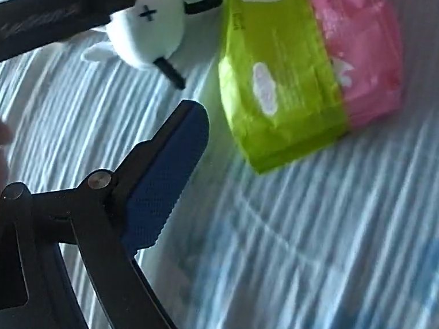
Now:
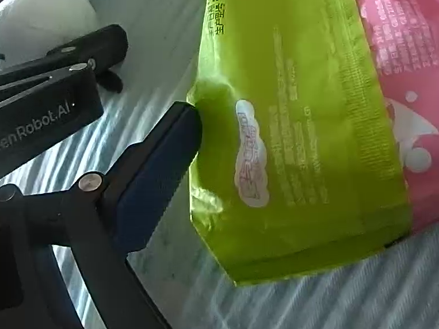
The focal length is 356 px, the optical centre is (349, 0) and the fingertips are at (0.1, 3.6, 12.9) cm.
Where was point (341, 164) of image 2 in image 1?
[310, 85]
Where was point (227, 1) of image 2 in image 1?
[243, 12]
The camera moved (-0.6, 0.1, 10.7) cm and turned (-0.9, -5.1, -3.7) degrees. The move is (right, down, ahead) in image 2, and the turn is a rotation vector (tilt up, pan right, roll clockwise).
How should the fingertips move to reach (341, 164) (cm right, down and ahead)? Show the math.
Match in image 1: (310, 85)
Lens distortion: too large to triangulate
Depth by eye ≈ 8.2 cm
Right of the camera ≈ -0.2 cm
Down from the camera ≈ 4.1 cm
From the fingertips = (right, down, depth) - fingertips = (-0.2, 4.1, 8.2) - (0.1, 3.6, 12.9) = (-0.3, 0.5, -4.7) cm
Would the fingertips close on that exact spot? maybe
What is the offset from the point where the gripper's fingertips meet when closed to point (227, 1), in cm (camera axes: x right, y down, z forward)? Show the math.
Match in image 1: (243, 12)
Lens distortion: small
With the camera's turn undone = (243, 12) rotated by (0.9, 5.1, 3.7) degrees = (276, 0)
Shift in x = 276 - 227 = 49 px
Pixels from centre = 276 - 349 = -73 px
Depth = (focal length · move right - pixels from centre · move ahead) / shift = (356 · (-0.6) - (-73) · 10.7) / 49 = (-213.6 - (-781.1)) / 49 = 567.5 / 49 = 11.6 cm
Right of the camera ≈ -4.2 cm
Down from the camera ≈ 0.0 cm
From the fingertips = (right, down, depth) - fingertips = (-4.2, 0.0, 11.6) - (0.1, 3.6, 12.9) = (-4.3, -3.6, -1.3) cm
Would the fingertips close on that exact spot? no
